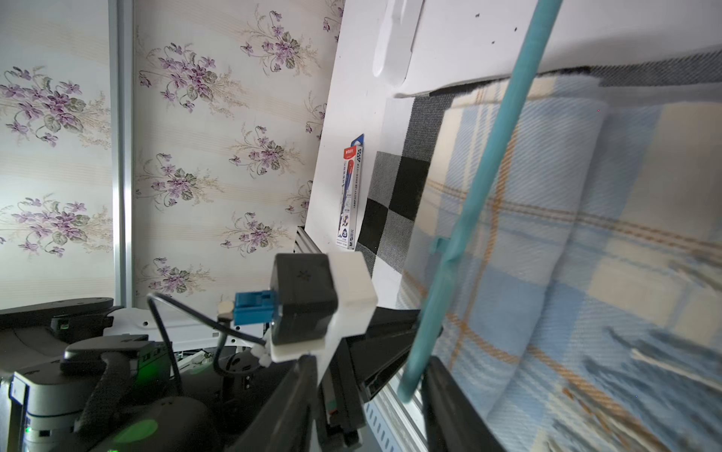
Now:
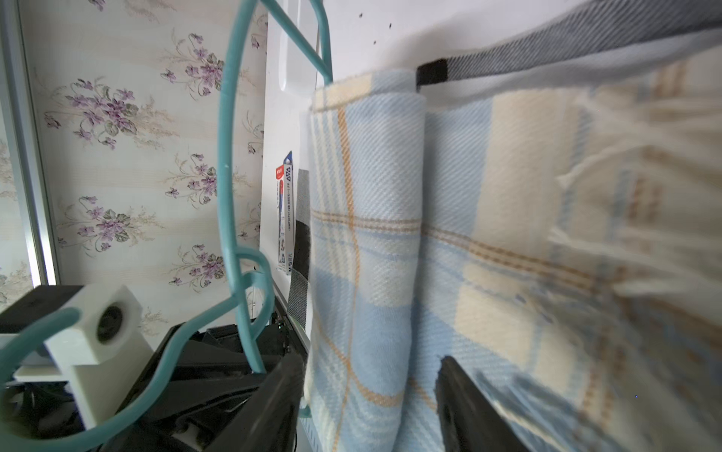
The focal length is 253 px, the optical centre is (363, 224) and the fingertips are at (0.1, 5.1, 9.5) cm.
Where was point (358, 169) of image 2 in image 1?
[523, 159]
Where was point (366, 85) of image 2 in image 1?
[548, 87]
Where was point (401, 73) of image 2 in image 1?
[588, 80]
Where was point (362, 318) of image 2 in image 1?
[496, 289]
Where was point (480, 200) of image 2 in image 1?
[633, 189]
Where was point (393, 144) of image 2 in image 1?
[574, 143]
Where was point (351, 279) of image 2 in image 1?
[478, 254]
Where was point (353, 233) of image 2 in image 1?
[495, 215]
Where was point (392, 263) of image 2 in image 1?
[546, 246]
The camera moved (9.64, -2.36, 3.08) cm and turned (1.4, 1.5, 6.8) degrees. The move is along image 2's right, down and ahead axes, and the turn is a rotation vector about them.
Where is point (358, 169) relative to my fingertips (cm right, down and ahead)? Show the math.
Same point in image 1: (523, 159)
Lens distortion: small
Without the rotation = (523, 159) rotated by (-1.4, -1.5, -6.8) degrees = (505, 149)
Parallax in x = 505 − 358 = 147 px
Pixels from centre = 505 − 363 = 142 px
Depth = (focal length × move right − pixels from centre × move ahead) ÷ parallax = (253 × 9.64 − 142 × 3.08) ÷ 147 = (2438.92 − 437.36) ÷ 147 = 2001.56 ÷ 147 = 13.6 cm
Right of the camera ≈ -0.3 cm
Down from the camera ≈ -2.8 cm
Offset = (right, down, depth) − fingertips = (-0.3, -2.8, 13.6) − (0.1, 5.1, 9.5) = (-0.4, -7.9, 4.1) cm
Between the fingers? no
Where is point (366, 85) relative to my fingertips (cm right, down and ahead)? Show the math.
Same point in image 1: (548, 87)
Lens distortion: small
Without the rotation = (548, 87) rotated by (-1.4, -1.5, -6.8) degrees = (519, 77)
Parallax in x = 519 − 366 = 153 px
Pixels from centre = 519 − 363 = 156 px
Depth = (focal length × move right − pixels from centre × move ahead) ÷ parallax = (253 × 9.64 − 156 × 3.08) ÷ 153 = (2438.92 − 480.48) ÷ 153 = 1958.44 ÷ 153 = 12.8 cm
Right of the camera ≈ 0.2 cm
Down from the camera ≈ -6.6 cm
Offset = (right, down, depth) − fingertips = (0.2, -6.6, 12.8) − (0.1, 5.1, 9.5) = (0.1, -11.7, 3.3) cm
Between the fingers? no
